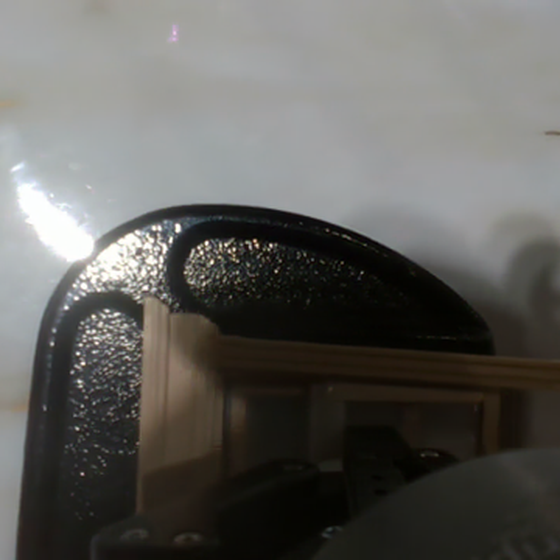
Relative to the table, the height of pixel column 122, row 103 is 0.00 meters.
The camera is 0.23 meters above the table.
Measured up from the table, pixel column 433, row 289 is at 0.02 meters.
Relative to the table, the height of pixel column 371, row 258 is 0.02 meters.
